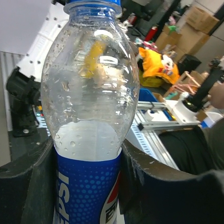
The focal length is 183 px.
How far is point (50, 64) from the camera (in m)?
0.095
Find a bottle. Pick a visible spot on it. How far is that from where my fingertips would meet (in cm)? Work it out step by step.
Where the fingertips would meet: pixel (86, 135), depth ≈ 14.9 cm
Bottle: pixel (90, 102), depth ≈ 9.0 cm
Forward = object depth - fingertip depth = 9.0 - 14.9 = -5.9 cm
Right of the fingertips ≈ 0.1 cm
Down from the fingertips ≈ -2.4 cm
Distance = √(forward² + right² + down²) = √((-5.9)² + 0.1² + (-2.4)²) = 6.4 cm
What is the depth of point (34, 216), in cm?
7.7
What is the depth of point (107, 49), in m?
0.093
